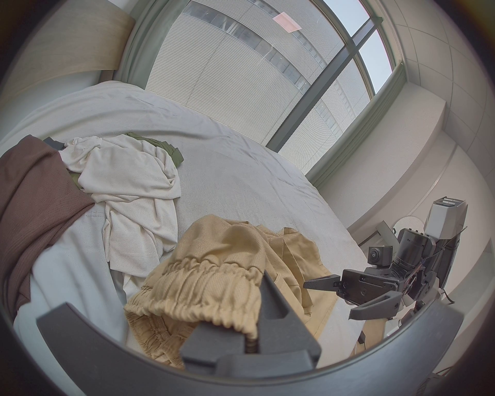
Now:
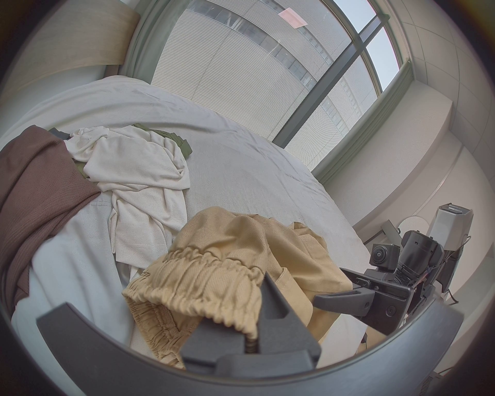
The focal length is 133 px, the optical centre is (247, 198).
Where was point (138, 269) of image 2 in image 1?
[131, 276]
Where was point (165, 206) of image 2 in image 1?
[155, 215]
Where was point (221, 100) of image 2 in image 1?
[214, 106]
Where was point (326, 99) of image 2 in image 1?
[319, 103]
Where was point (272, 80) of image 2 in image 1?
[265, 85]
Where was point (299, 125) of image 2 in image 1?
[292, 129]
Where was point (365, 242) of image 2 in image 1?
[360, 244]
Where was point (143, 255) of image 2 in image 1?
[135, 263]
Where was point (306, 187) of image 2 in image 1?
[299, 191]
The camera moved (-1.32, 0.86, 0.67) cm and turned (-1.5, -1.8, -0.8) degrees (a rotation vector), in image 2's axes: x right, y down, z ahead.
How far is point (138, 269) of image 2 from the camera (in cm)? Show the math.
In image 1: (131, 276)
Lens distortion: too large to triangulate
Estimated depth ≈ 11.1 cm
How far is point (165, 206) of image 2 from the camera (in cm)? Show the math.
In image 1: (155, 215)
Lens distortion: too large to triangulate
Estimated depth ≈ 17.1 cm
